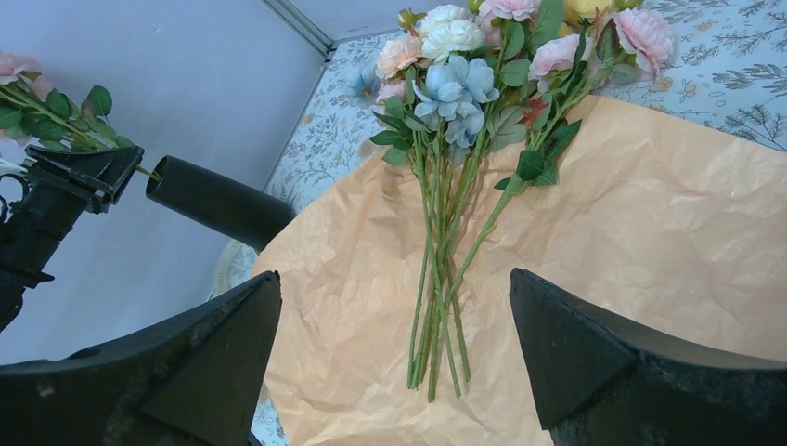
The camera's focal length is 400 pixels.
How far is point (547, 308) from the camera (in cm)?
11.2
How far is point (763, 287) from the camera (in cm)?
26.8
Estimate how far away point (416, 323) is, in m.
0.447
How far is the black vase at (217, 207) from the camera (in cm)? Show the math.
Actual size ≈ 8.1 cm
Endpoints: (208, 227), (230, 180)
Size in the image = √((230 − 208)² + (227 − 180)²) = 52 px
Distance = focal length × actual size ÷ size in the image = 400 × 8.1 ÷ 52 = 62.3 cm
